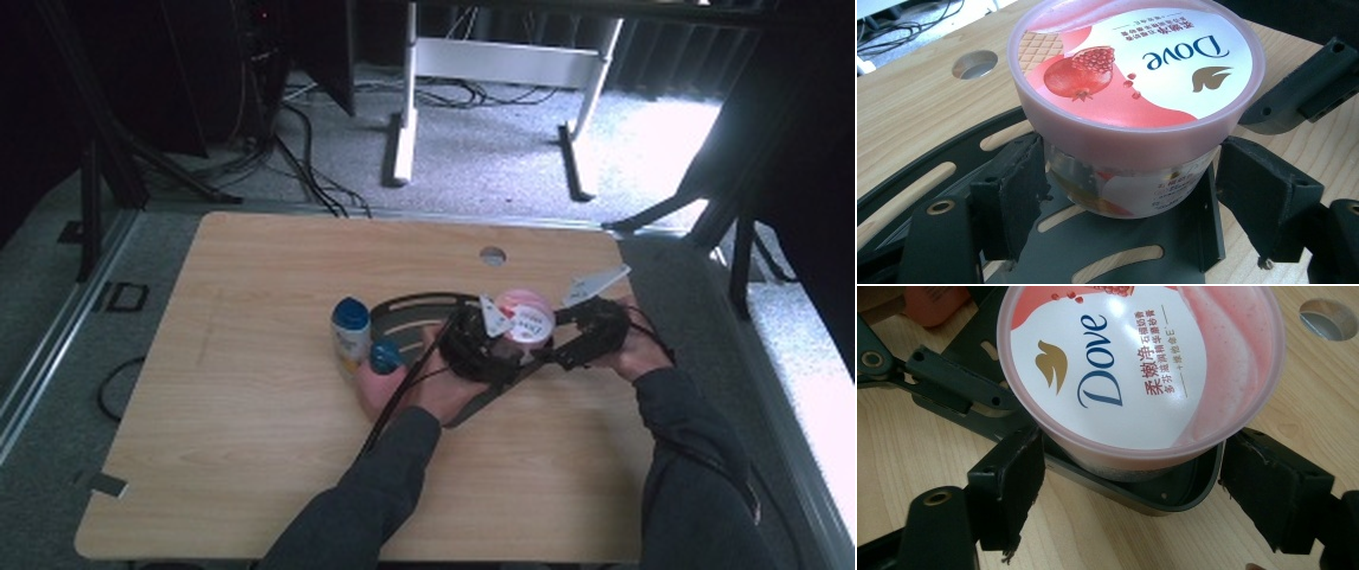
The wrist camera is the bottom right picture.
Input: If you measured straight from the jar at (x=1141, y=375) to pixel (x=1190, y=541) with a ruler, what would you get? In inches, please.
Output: Looks like 4.9 in.
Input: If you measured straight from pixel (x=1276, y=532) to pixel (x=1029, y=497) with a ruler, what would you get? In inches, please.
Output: Looks like 2.8 in.
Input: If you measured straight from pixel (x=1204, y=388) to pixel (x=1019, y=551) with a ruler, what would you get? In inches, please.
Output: Looks like 5.7 in.
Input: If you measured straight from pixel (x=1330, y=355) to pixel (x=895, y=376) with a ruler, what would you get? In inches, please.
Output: Looks like 11.5 in.
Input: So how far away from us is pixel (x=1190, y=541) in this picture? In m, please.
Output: I'd say 0.161 m.
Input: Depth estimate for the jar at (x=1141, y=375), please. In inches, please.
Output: The jar at (x=1141, y=375) sits about 3.2 in away.
